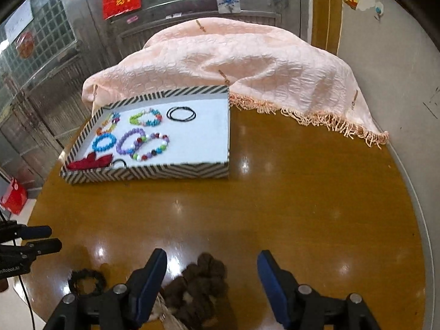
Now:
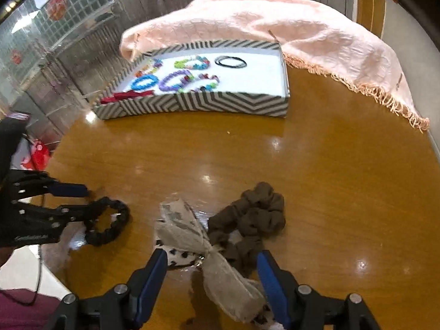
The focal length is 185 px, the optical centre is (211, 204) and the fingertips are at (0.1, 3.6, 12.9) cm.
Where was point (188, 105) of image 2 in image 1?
[140, 175]
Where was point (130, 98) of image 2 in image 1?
[91, 169]
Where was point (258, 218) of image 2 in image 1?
[201, 286]
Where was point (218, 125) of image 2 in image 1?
[169, 193]
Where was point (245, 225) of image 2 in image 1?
[192, 292]
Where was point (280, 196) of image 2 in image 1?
[219, 263]
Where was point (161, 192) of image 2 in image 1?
[129, 262]
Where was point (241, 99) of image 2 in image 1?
[185, 169]
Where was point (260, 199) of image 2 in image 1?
[201, 271]
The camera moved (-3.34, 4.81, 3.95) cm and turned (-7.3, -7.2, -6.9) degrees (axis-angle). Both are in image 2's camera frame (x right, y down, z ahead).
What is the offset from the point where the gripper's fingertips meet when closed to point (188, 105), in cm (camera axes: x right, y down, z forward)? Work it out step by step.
In image 1: (140, 175)
Lens distortion: too large to triangulate
Depth ≈ 22.7 cm
Right of the camera ≈ -3.2 cm
Down from the camera ≈ -13.7 cm
Offset = (right, down, depth) − fingertips = (-3.2, -13.7, 22.7) − (0.1, 3.6, 12.9) = (-3.3, -17.3, 9.8) cm
Is that point where the fingertips would close? no
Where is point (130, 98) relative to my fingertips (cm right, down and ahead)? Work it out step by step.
In image 1: (91, 169)
Lens distortion: too large to triangulate
Depth ≈ 22.8 cm
Right of the camera ≈ -12.3 cm
Down from the camera ≈ -16.2 cm
Offset = (right, down, depth) − fingertips = (-12.3, -16.2, 22.8) − (0.1, 3.6, 12.9) = (-12.4, -19.8, 9.9) cm
Is that point where the fingertips would close? no
